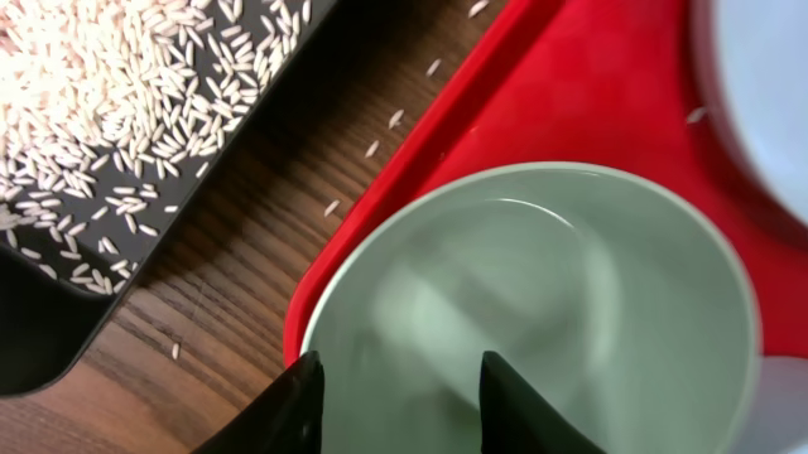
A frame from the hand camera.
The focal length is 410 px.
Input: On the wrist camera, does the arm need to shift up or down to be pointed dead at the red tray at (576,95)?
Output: up
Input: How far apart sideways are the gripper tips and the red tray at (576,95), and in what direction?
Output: 5.7 centimeters to the right
